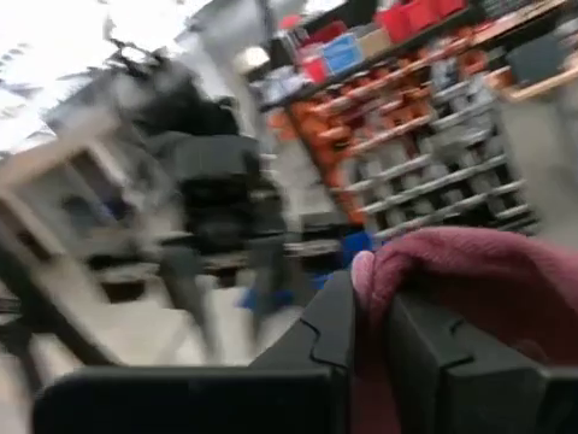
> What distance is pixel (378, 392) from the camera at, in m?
Around 0.094 metres.
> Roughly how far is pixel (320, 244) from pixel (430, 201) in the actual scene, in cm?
Roughly 198.7 centimetres in a straight line.
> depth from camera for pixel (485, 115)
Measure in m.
Roughly 1.869 metres from the viewpoint.
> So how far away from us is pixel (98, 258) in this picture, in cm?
I'd say 28.8 centimetres.
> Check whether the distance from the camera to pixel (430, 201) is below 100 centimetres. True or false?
False.
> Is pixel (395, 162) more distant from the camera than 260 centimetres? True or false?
False.
